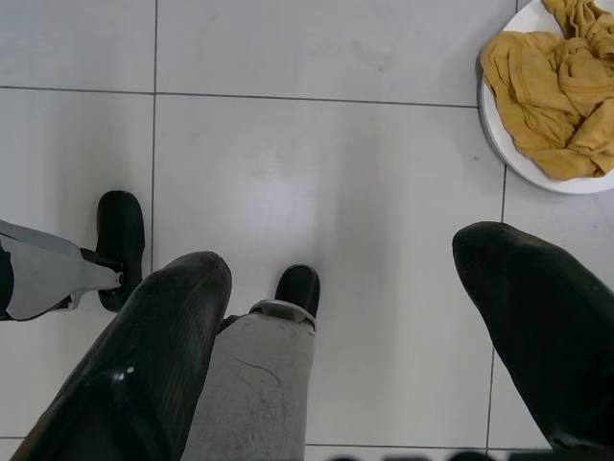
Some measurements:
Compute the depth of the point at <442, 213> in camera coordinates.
64.1 centimetres
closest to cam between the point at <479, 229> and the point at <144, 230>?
the point at <479, 229>
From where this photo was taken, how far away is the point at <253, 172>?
63.1 centimetres
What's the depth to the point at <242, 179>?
63.0 centimetres
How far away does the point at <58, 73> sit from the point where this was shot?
60.8 centimetres
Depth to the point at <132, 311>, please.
7.0 centimetres
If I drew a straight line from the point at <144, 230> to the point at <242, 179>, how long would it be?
18.2 centimetres
